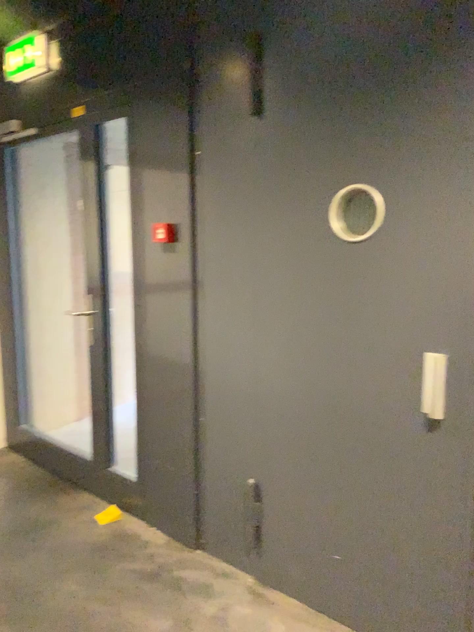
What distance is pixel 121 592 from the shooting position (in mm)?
2195

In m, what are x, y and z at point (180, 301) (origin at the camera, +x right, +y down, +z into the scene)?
(-0.27, -0.06, 2.43)

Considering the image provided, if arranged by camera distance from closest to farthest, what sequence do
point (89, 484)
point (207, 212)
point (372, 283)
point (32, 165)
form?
point (372, 283), point (207, 212), point (89, 484), point (32, 165)

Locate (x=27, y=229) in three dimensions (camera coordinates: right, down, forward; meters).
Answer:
(-1.52, -0.61, 3.79)

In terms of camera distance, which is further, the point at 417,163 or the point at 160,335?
the point at 160,335

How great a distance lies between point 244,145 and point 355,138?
49 cm

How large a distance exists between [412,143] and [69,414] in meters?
3.22

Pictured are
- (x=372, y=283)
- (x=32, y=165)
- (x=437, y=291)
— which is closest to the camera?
(x=437, y=291)

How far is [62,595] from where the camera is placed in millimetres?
2184

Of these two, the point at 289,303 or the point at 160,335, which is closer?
the point at 289,303

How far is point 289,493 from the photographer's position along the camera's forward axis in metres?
2.12

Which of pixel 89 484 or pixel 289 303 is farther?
pixel 89 484

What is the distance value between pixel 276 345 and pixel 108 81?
1548mm

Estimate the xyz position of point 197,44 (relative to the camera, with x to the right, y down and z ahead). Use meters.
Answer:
(-0.17, -1.12, 2.19)

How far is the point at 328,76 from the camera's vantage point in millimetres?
1822

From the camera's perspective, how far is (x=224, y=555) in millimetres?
2396

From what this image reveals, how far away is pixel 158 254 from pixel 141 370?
1.85ft

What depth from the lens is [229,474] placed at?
2330 mm

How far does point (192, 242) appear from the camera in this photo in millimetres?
2324

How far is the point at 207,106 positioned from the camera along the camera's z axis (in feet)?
7.21

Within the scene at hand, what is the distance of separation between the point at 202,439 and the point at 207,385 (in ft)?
0.87

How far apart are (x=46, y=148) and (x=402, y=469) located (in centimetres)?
324

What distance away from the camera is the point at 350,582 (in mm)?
1966
